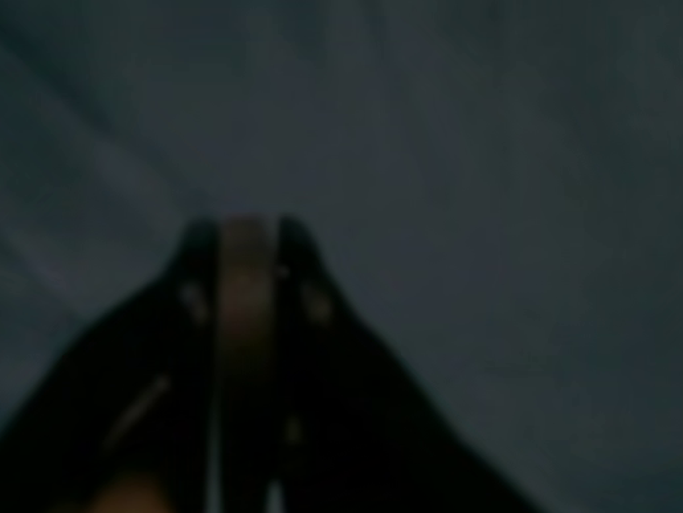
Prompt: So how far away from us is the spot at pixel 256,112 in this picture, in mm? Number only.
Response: 179

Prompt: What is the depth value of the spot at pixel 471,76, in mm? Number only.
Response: 183

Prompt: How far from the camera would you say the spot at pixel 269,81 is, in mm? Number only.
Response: 179

